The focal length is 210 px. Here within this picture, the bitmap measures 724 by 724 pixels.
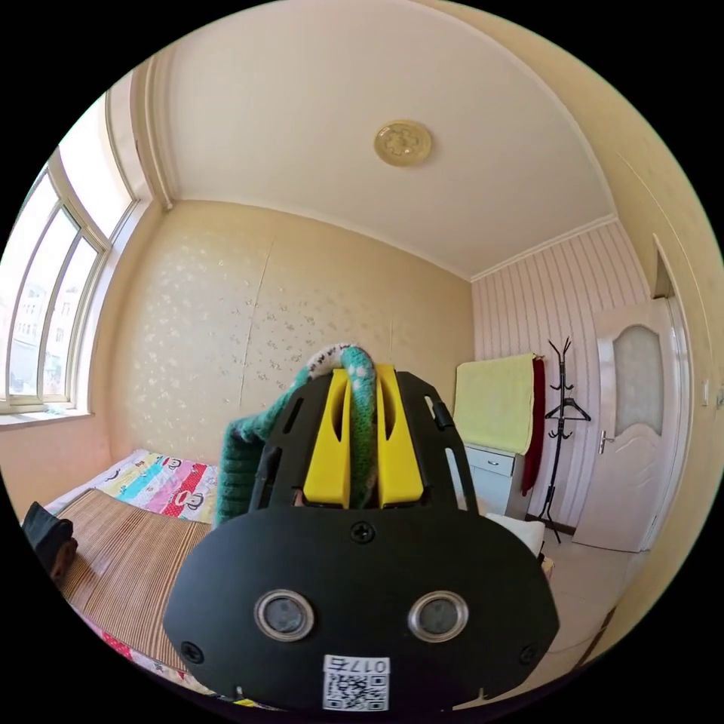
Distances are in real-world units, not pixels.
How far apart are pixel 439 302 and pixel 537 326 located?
3.969ft

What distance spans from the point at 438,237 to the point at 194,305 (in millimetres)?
2572

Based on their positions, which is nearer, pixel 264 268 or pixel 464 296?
pixel 264 268

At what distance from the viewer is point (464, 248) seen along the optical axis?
7.086 feet

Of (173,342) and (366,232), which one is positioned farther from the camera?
(366,232)

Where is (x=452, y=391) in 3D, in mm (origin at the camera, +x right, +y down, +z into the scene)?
(1088, 262, 2413)

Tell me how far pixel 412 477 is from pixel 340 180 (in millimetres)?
2206

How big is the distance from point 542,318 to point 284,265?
8.933ft

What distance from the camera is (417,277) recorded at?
7.741 ft

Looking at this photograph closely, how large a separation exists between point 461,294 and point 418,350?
120.4cm

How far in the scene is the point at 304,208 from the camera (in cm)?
175.6

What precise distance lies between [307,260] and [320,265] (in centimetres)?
13.6

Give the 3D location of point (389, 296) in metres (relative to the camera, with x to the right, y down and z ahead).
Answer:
(0.287, -0.781, 2.175)

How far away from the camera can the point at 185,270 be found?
4.545 ft

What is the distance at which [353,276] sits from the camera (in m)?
2.024

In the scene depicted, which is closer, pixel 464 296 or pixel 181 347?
pixel 181 347

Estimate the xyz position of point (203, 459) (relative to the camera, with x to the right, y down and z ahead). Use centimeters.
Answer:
(-131.1, 73.6, 135.9)

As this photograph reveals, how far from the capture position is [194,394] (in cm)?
139.0

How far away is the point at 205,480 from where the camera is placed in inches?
43.69

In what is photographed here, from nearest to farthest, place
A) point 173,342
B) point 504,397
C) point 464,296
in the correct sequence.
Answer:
point 173,342 < point 504,397 < point 464,296

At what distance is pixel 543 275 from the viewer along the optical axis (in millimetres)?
1753

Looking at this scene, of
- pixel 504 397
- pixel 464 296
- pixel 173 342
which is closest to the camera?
pixel 173 342

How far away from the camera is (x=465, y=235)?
195.3 cm
